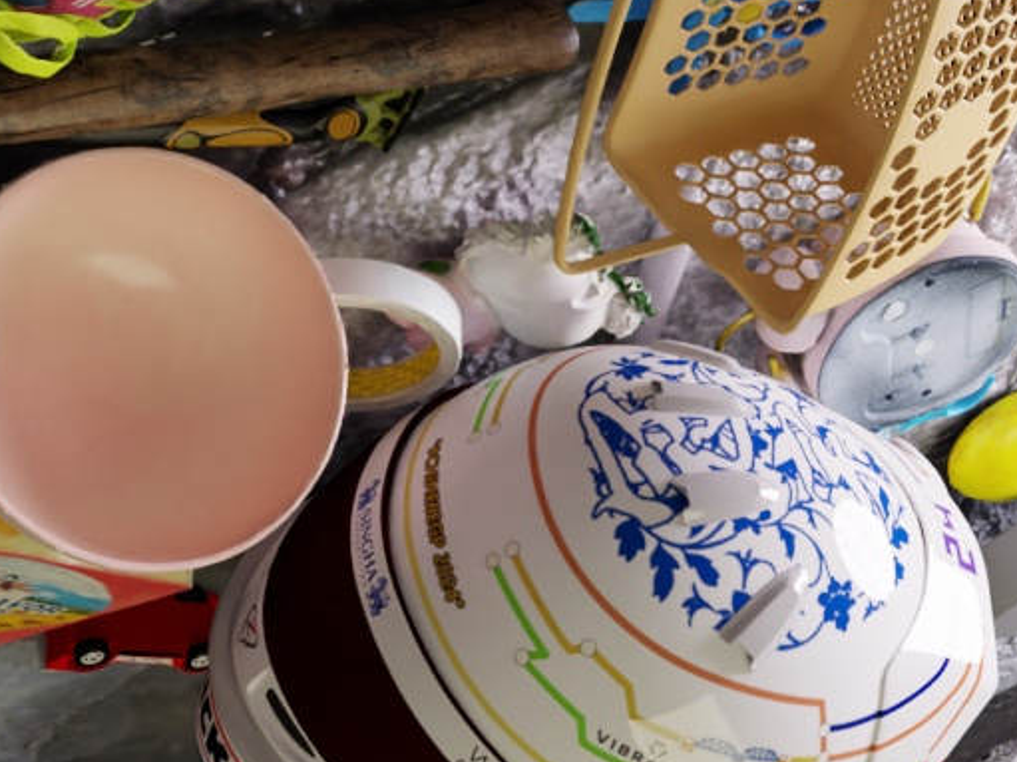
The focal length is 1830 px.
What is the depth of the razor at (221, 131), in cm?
65.3
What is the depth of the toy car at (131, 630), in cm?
85.3
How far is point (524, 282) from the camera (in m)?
0.76
